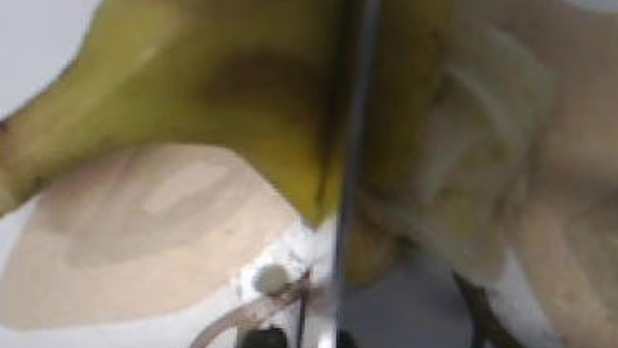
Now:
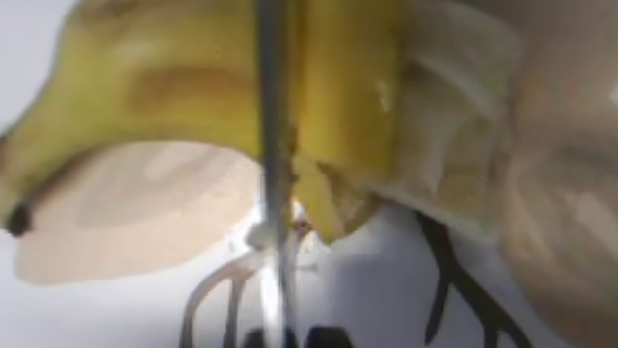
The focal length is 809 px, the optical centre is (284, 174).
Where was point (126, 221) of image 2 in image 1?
[122, 258]
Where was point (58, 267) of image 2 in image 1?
[42, 309]
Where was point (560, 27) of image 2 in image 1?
[612, 57]
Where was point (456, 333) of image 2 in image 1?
out of view
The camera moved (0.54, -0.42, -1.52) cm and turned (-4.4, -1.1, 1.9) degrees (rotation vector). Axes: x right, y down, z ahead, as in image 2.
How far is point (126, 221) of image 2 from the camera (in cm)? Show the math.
Same point in image 1: (122, 258)
Lens distortion: small
Without the rotation = (122, 258) rotated by (4.4, 1.1, -1.9) degrees = (141, 200)
Disparity in y = 200 - 221 = -21 px
Pixels from centre = 200 - 174 = 26 px
Depth = (focal length · move down - pixels from centre · move ahead) / disparity = (809 · (-0.42) - 26 · (-1.52)) / (-21) = (-339.78 - (-39.52)) / (-21) = -300.26 / (-21) = 14.3 cm
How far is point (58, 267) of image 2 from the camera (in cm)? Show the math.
Same point in image 1: (42, 309)
Lens distortion: small
Without the rotation = (42, 309) rotated by (4.4, 1.1, -1.9) degrees = (65, 253)
Disparity in y = 253 - 267 = -14 px
Pixels from centre = 253 - 174 = 79 px
Depth = (focal length · move down - pixels from centre · move ahead) / disparity = (809 · (-0.42) - 79 · (-1.52)) / (-14) = (-339.78 - (-120.08)) / (-14) = -219.7 / (-14) = 15.7 cm
